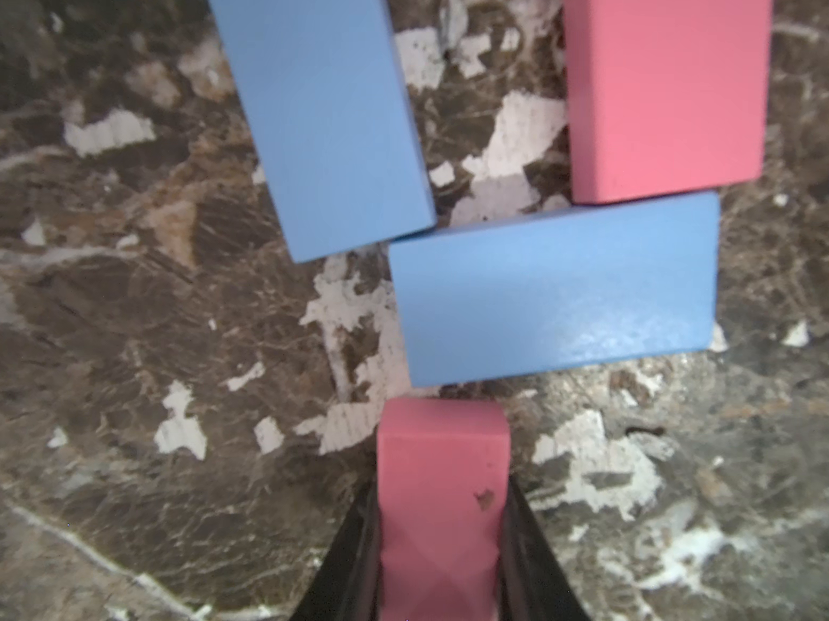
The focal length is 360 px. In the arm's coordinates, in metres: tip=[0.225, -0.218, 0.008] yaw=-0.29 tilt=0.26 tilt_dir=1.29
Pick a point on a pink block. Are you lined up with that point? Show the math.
Pink block: pixel (443, 442)
Going straight down, the gripper lands at: (440, 502)
Error right in the image ≈ 0.000 m
Error up in the image ≈ 0.024 m
Image right, in the arm's axes = (cos(yaw), sin(yaw)) = (cos(-0.29), sin(-0.29)) = (0.958, -0.286)
Image up, in the arm's axes = (-sin(yaw), cos(yaw)) = (0.286, 0.958)
Move = error right × image right + error up × image up = 0.000 × (0.958, -0.286) + 0.024 × (0.286, 0.958) = (0.007, 0.023) m
Target = tip + move = (0.225, -0.218) + (0.007, 0.023) = (0.232, -0.195) m
Distance to move = √(0.007² + 0.023²) = 0.024 m
Lined up (within 0.02 m)? 0.024 ≥ 0.02, so no
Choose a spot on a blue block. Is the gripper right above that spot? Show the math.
Blue block: pixel (307, 35)
Going straight down, the gripper lands at: (440, 502)
Error right in the image ≈ -0.023 m
Error up in the image ≈ 0.097 m
Image right, in the arm's axes = (cos(yaw), sin(yaw)) = (cos(-0.29), sin(-0.29)) = (0.958, -0.286)
Image up, in the arm's axes = (-sin(yaw), cos(yaw)) = (0.286, 0.958)
Move = error right × image right + error up × image up = -0.023 × (0.958, -0.286) + 0.097 × (0.286, 0.958) = (0.006, 0.100) m
Target = tip + move = (0.225, -0.218) + (0.006, 0.100) = (0.231, -0.118) m
Distance to move = √(0.006² + 0.100²) = 0.100 m
Lined up (within 0.02 m)? 0.100 ≥ 0.02, so no
